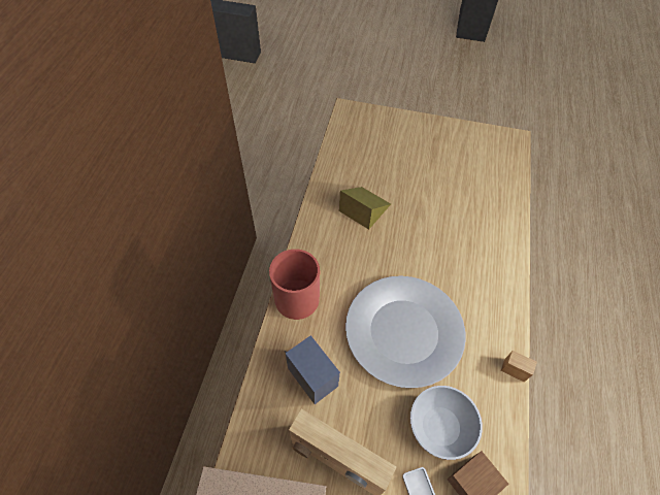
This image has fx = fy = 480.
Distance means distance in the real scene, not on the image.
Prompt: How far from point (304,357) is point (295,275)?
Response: 19.8 centimeters

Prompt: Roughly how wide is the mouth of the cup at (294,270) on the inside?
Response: 8.2 centimeters

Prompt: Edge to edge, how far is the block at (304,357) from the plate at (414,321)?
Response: 5.2 centimeters

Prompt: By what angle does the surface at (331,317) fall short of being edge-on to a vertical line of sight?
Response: 90 deg

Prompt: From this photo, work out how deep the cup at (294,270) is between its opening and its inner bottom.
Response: 10.9 centimeters

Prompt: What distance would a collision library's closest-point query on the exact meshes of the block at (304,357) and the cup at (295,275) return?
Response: 6.7 centimeters

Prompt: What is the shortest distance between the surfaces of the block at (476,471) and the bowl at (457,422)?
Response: 0.8 centimeters

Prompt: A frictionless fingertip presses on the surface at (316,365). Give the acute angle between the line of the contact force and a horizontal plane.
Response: 90 deg

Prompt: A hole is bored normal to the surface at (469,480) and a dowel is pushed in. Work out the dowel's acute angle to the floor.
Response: 90 deg

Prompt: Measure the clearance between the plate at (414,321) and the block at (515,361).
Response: 7.5 centimeters

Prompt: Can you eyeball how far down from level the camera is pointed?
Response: 57 deg

